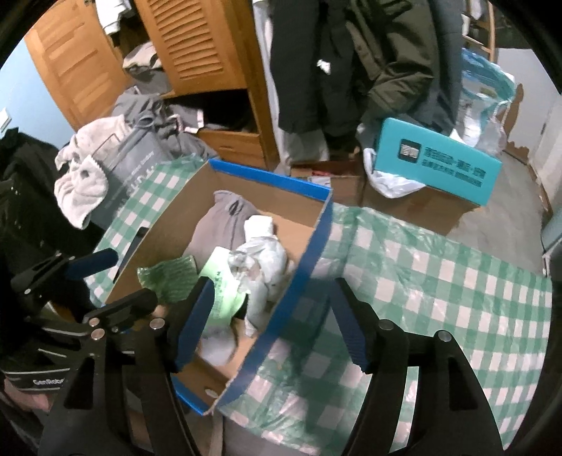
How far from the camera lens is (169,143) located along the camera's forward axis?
829mm

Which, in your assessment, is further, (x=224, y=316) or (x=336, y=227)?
(x=336, y=227)

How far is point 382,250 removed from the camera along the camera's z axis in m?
0.313

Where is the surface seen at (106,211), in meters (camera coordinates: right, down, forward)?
(-0.480, -0.046, 0.492)

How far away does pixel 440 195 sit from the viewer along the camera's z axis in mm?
430

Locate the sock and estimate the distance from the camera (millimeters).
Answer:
(218, 346), 272 millimeters

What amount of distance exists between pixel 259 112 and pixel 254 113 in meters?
0.018

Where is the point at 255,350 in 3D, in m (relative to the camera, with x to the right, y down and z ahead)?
(-0.017, 0.127, 0.197)

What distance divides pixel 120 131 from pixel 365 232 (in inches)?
31.10

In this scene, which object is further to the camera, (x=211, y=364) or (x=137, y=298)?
(x=211, y=364)

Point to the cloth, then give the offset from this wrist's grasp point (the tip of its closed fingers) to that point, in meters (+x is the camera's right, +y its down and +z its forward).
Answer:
(263,270), offset (-0.010, 0.010, 0.101)

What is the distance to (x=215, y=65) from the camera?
0.563 meters

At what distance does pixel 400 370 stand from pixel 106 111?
50.72 inches

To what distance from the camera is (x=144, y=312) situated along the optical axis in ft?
0.374

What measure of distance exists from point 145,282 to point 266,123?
698 mm

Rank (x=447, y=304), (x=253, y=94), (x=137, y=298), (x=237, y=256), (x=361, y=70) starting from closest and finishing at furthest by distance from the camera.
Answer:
(x=137, y=298)
(x=237, y=256)
(x=447, y=304)
(x=361, y=70)
(x=253, y=94)

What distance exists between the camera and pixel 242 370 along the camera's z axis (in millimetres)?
179

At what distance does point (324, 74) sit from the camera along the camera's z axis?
1.426 feet

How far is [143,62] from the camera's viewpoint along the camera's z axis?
64.0 centimetres
